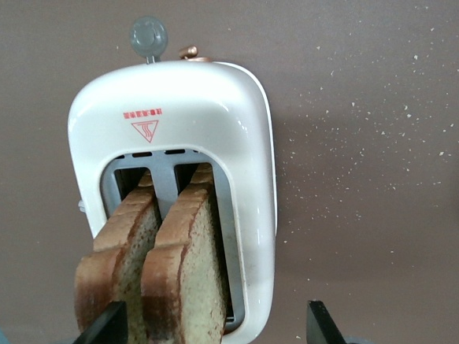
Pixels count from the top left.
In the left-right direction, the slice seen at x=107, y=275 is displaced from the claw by 5.6 centimetres left.
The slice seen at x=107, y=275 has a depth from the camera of 15.4 centimetres.
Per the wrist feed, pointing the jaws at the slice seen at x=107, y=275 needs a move up.
